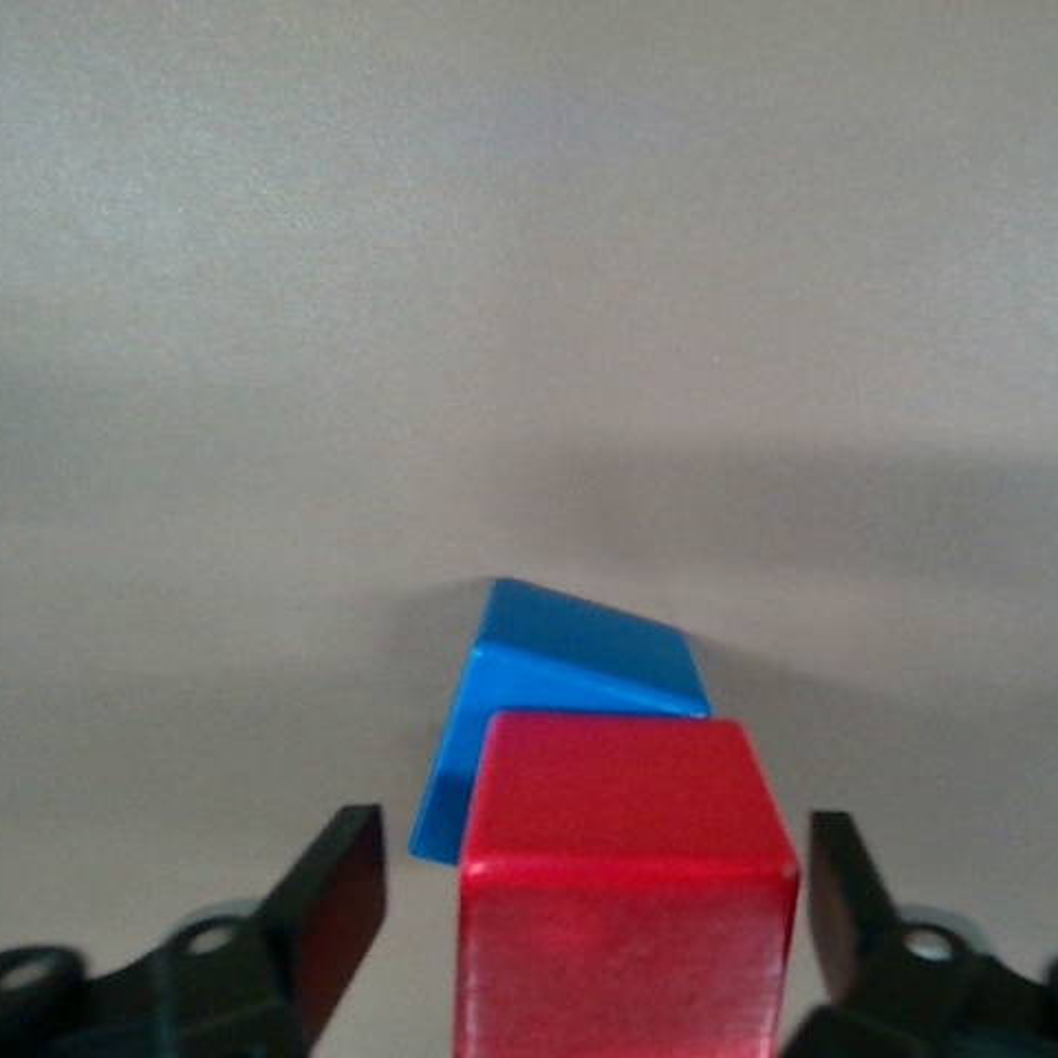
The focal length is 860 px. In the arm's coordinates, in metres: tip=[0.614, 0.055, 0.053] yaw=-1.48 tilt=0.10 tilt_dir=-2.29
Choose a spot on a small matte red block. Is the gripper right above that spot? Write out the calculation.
Small matte red block: at (622, 884)
Where the gripper would land: (604, 842)
Offset right in the image ≈ 0.003 m
Offset up in the image ≈ 0.017 m (measured in the arm's xy plane; from this camera angle, the point appears below the landing spot)
Image right, in the arm's axes = (cos(yaw), sin(yaw)) = (cos(-1.48), sin(-1.48)) = (0.091, -0.996)
Image up, in the arm's axes = (-sin(yaw), cos(yaw)) = (0.996, 0.091)
Move = offset right × image right + offset up × image up = 0.003 × (0.091, -0.996) + 0.017 × (0.996, 0.091) = (0.017, -0.001) m
New position = tip + move = (0.614, 0.055) + (0.017, -0.001) = (0.631, 0.054) m
Distance to move = √(0.017² + (-0.001)²) = 0.017 m
Lined up (within 0.02 m)? 0.017 < 0.02, so yes
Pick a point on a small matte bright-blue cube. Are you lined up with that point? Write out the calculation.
Small matte bright-blue cube: at (578, 644)
Where the gripper would land: (604, 842)
Offset right in the image ≈ -0.004 m
Offset up in the image ≈ 0.032 m
Image right, in the arm's axes = (cos(yaw), sin(yaw)) = (cos(-1.48), sin(-1.48)) = (0.091, -0.996)
Image up, in the arm's axes = (-sin(yaw), cos(yaw)) = (0.996, 0.091)
Move = offset right × image right + offset up × image up = -0.004 × (0.091, -0.996) + 0.032 × (0.996, 0.091) = (0.032, 0.007) m
New position = tip + move = (0.614, 0.055) + (0.032, 0.007) = (0.646, 0.062) m
Distance to move = √(0.032² + 0.007²) = 0.033 m
Lined up (within 0.02 m)? 0.033 ≥ 0.02, so no
